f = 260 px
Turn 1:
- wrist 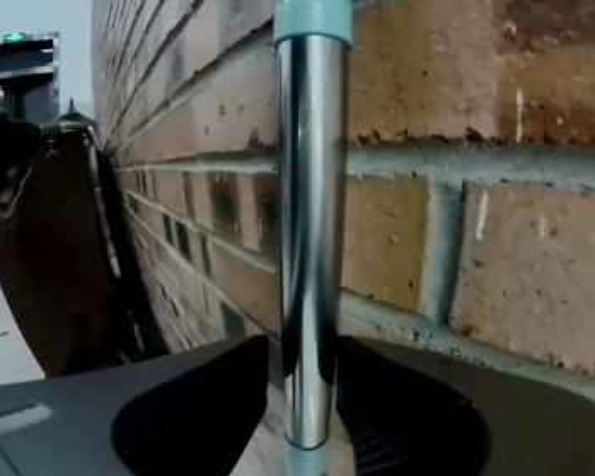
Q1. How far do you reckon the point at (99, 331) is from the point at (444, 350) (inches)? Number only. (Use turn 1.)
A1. 42.7

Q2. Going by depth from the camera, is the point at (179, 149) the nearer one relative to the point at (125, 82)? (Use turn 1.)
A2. Yes

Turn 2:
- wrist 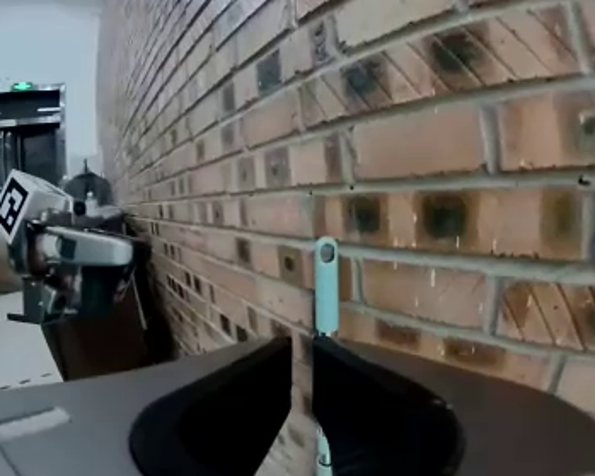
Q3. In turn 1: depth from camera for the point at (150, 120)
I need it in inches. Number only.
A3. 11.5

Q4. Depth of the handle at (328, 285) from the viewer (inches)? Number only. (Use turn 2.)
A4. 10.7

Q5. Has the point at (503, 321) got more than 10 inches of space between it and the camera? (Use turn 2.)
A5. No

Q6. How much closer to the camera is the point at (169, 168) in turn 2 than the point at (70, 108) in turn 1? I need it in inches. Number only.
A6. 34.7

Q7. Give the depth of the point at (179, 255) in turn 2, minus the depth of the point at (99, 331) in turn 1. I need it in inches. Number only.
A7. -4.1

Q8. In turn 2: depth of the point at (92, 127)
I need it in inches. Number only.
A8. 137.3

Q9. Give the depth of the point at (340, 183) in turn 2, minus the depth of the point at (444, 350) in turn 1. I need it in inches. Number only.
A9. 6.3

